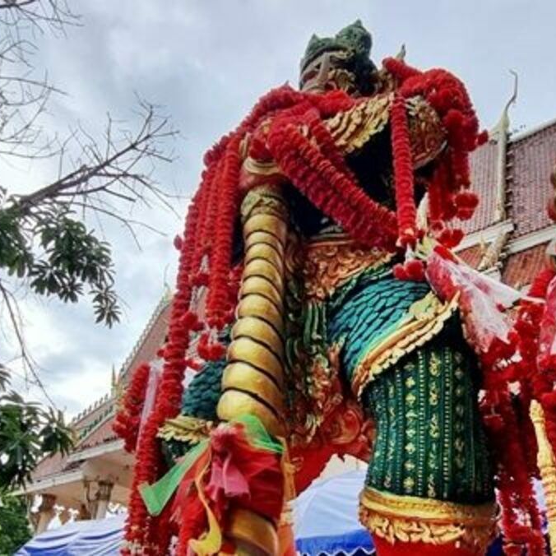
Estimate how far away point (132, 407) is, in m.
2.230
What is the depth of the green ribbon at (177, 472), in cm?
144.3
